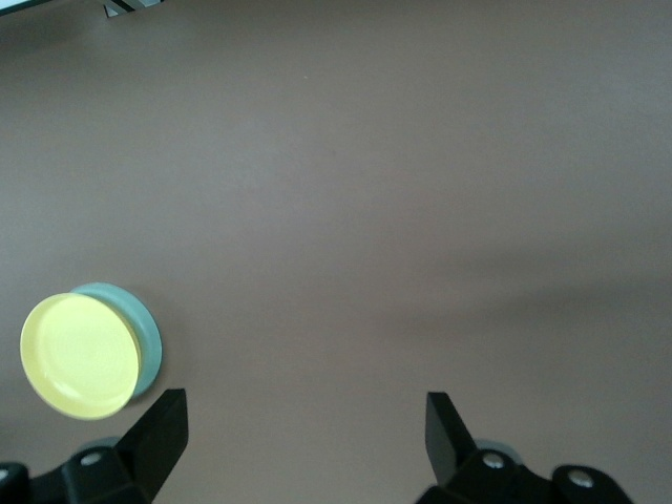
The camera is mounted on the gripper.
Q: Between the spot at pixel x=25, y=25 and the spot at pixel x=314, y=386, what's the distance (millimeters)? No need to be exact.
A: roughly 645 mm
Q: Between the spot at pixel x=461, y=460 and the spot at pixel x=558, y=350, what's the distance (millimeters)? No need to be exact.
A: roughly 470 mm
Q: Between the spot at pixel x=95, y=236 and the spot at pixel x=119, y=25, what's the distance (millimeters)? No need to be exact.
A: roughly 294 mm
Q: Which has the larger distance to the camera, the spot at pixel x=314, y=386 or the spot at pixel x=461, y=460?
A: the spot at pixel x=314, y=386
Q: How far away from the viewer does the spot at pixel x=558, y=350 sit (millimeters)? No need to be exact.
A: roughly 510 mm
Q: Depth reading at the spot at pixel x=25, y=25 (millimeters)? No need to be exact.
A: roughly 564 mm
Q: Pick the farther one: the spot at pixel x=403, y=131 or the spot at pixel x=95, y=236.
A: the spot at pixel x=95, y=236
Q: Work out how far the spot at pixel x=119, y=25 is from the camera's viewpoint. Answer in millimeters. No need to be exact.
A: roughly 543 mm
